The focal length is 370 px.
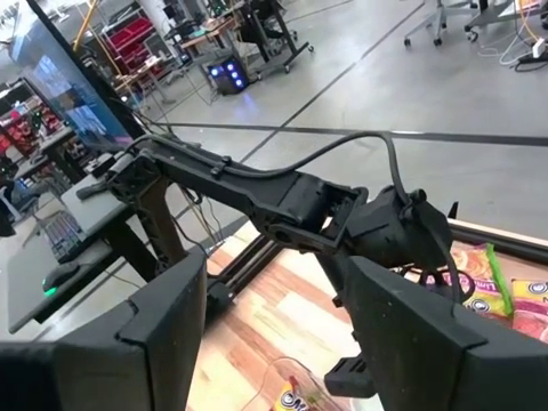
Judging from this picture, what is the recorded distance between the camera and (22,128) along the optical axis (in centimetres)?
406.7

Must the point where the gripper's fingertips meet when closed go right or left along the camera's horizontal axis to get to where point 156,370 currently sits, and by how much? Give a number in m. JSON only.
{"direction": "left", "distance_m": 0.022}

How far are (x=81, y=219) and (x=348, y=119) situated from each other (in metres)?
2.465

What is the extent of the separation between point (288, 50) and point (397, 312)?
564.4 cm

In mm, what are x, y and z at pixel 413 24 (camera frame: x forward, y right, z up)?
(4231, 1536, 2000)

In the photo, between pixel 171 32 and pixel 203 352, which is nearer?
pixel 203 352

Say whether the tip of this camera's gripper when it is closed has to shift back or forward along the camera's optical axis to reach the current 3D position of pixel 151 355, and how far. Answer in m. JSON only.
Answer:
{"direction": "back", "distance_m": 0.050}

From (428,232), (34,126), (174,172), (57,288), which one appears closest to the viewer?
(428,232)

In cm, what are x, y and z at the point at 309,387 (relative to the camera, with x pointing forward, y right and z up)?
(48.4, 4.6, -23.6)

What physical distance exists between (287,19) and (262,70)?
5.443 ft

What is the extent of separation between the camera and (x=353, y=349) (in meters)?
0.578

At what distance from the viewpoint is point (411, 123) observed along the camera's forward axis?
105.96 inches

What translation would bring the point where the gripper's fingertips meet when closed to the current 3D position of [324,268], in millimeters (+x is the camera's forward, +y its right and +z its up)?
(290, 51, -48)

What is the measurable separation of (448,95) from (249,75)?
10.263 ft

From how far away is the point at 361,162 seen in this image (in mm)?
2573

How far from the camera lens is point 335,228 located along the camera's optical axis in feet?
1.198

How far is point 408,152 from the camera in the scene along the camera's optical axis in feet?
8.033

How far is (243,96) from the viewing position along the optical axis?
500.0 centimetres

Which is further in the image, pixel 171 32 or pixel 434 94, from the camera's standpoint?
pixel 171 32

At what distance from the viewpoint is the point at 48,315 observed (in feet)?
3.408

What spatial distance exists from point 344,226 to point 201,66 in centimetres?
551.4

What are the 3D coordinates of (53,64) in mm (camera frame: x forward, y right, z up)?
(944, -591, 378)

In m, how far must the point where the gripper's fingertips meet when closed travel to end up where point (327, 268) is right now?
0.294

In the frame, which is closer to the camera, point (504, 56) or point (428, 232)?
point (428, 232)

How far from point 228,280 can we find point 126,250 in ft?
1.622

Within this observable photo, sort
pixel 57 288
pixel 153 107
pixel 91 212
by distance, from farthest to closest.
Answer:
pixel 153 107 → pixel 91 212 → pixel 57 288

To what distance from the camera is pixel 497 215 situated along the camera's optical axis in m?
1.764
